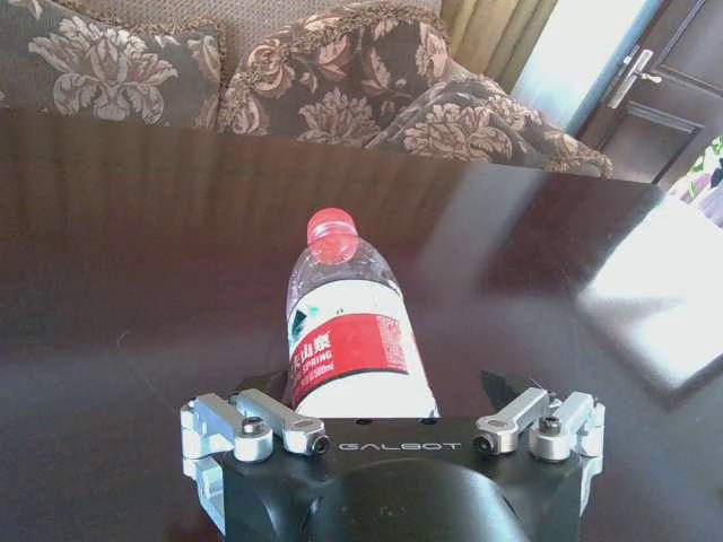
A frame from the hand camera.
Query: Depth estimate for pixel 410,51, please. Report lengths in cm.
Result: Pixel 410,51 sits about 141.4 cm away.
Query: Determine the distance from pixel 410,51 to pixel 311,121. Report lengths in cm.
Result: The distance is about 39.8 cm.
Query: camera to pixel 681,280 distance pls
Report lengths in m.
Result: 0.533 m or so.
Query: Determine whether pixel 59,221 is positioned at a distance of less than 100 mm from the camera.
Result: No
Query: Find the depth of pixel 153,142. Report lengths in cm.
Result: Maybe 36.5 cm.
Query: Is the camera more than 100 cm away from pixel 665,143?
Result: Yes
